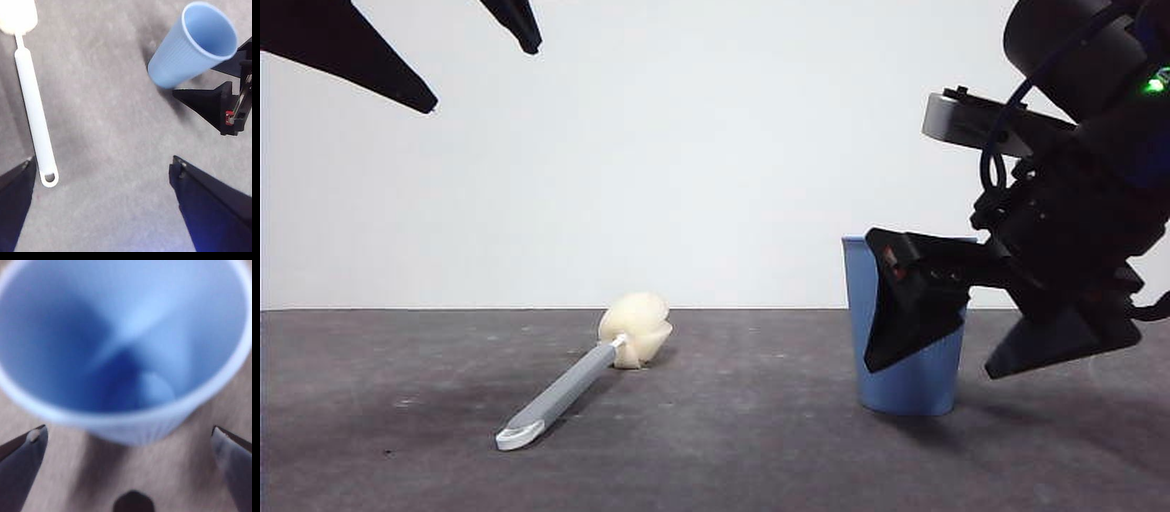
TCP approach offset of the cup brush at pixel (29, 89) (mm): 186
sideways alignment to the cup brush at pixel (29, 89) (mm): 87 to the left
